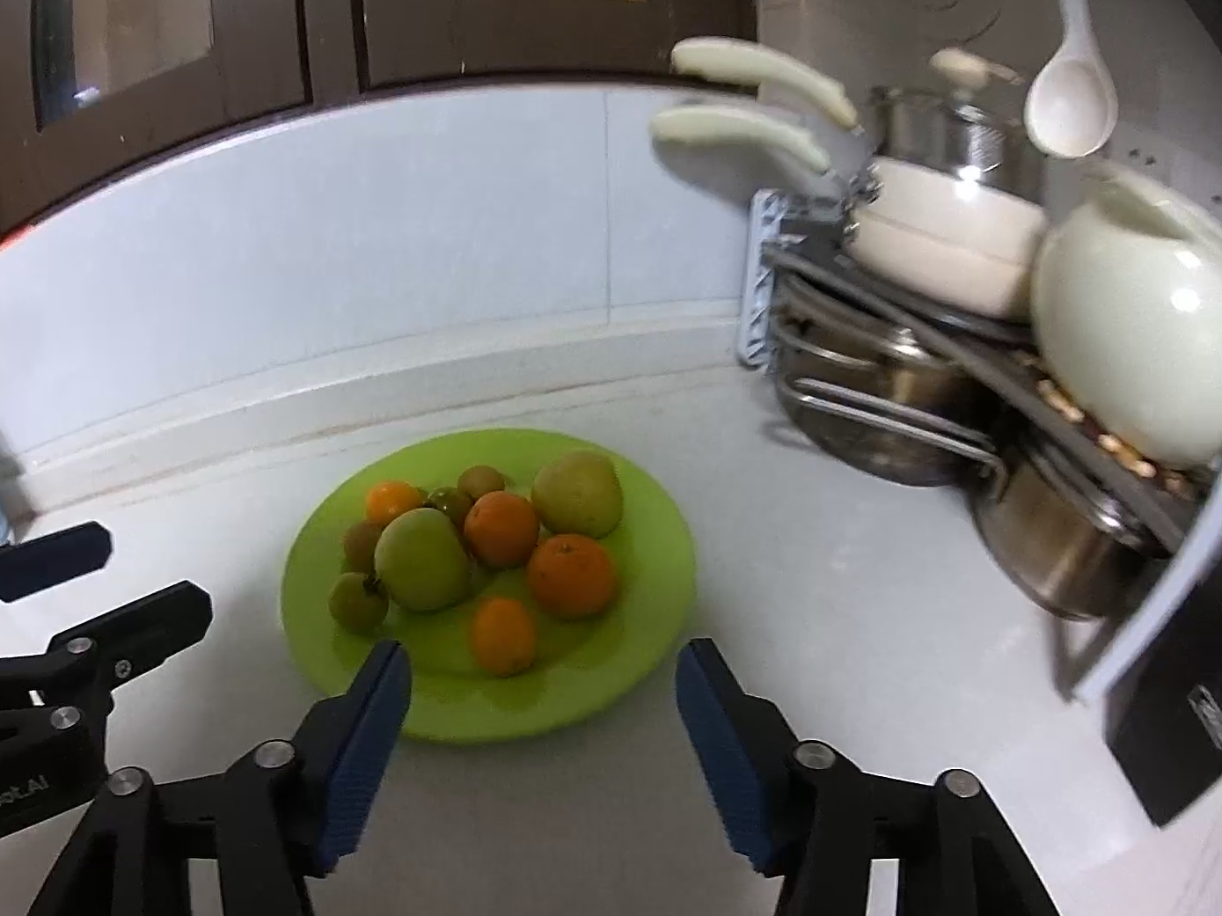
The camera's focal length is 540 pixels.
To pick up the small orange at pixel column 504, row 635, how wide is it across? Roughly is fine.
Width-wise, the small orange at pixel column 504, row 635 comes in at 3 cm.
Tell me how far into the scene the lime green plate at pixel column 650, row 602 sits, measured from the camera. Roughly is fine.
By my estimate, the lime green plate at pixel column 650, row 602 is 26 cm from the camera.
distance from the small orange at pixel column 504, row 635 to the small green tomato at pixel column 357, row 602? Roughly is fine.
The 3D distance between the small orange at pixel column 504, row 635 and the small green tomato at pixel column 357, row 602 comes to 7 cm.
